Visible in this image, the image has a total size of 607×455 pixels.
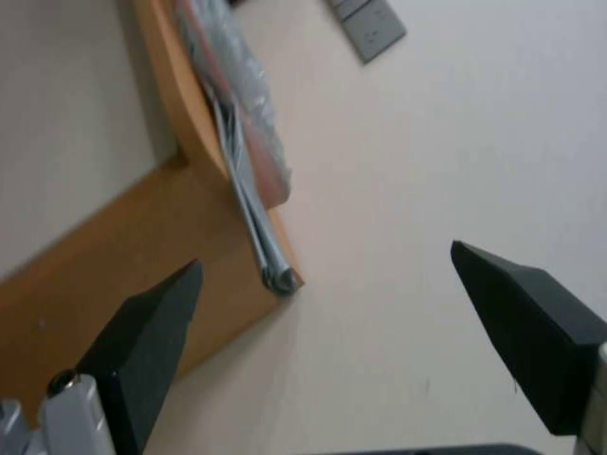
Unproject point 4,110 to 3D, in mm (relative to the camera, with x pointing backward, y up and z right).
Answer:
(-248, 72, -245)

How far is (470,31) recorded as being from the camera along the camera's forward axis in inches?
21.60

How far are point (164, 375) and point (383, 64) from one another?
57.5 centimetres

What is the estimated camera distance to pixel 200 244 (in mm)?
261

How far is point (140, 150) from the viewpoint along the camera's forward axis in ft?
0.67

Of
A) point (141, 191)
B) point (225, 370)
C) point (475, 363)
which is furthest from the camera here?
point (225, 370)

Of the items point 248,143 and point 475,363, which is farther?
point 475,363

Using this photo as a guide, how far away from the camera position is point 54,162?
0.727 ft

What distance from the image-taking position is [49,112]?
0.23 metres

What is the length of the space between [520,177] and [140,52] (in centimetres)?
52.3

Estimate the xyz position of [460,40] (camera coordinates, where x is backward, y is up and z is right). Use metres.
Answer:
(-0.549, 0.255, 0.282)

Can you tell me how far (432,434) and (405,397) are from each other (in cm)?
4.8

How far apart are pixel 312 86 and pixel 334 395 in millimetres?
417

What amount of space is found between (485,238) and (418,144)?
15.5 centimetres

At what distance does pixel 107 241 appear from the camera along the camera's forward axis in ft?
0.67

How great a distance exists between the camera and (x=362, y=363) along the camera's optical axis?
0.46 m

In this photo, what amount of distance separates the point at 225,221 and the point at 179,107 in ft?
0.30

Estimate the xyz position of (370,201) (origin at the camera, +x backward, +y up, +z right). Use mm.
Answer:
(-516, 34, 112)

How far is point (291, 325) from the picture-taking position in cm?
49.7

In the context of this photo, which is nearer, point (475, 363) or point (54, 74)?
point (54, 74)

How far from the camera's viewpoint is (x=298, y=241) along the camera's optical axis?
526mm

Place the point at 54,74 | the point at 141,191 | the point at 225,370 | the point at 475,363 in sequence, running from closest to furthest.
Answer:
1. the point at 141,191
2. the point at 54,74
3. the point at 475,363
4. the point at 225,370

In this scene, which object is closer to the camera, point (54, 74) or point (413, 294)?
point (54, 74)
